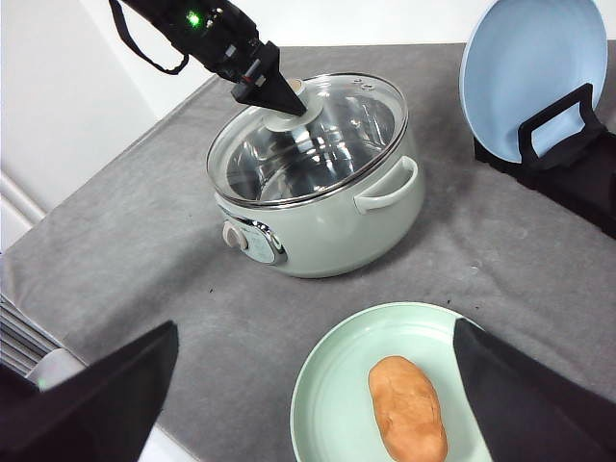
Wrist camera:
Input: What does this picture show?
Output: A robot arm is reaching to the lid of a pale electric pot on a grey surface, with plates nearby.
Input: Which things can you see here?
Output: There is a pot with a glass lid, a green plate, a brown potato-like item, a blue plate, a black rack and a black robot gripper.
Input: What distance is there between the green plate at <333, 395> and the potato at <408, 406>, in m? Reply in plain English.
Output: Somewhere around 0.095 metres.
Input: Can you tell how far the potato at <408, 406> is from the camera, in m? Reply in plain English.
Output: That's 0.340 metres.
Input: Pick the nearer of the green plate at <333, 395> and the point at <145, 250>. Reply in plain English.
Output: It looks like the green plate is nearer.
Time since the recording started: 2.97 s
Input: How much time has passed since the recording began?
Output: 2.97 seconds have passed.
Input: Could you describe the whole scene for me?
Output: A grey tabletop holds a pale electric pot with a glass lid, and a black robot gripper is at the lid's knob. In front is a light green plate with a brown, potato-like item on it. A light blue plate stands upright in a black rack on the right, and dark gripper fingers show at the bottom edge.
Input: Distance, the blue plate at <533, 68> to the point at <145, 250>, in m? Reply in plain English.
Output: I'd say 0.585 metres.
